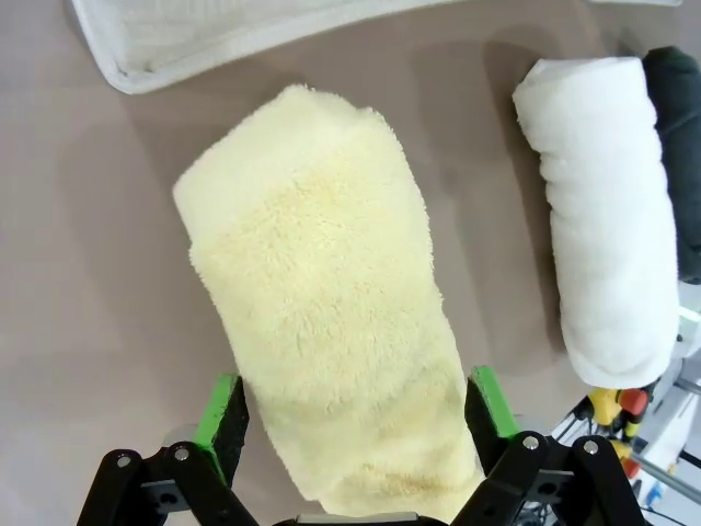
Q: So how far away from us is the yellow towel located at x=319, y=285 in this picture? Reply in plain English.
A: The range from the camera to the yellow towel located at x=319, y=285 is 4.5 in.
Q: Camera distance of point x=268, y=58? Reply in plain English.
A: From the viewpoint of this photo, point x=268, y=58 is 6.2 in away.
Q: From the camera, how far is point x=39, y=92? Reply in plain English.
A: The photo places point x=39, y=92 at a depth of 4.8 in.
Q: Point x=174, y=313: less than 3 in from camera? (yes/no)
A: No
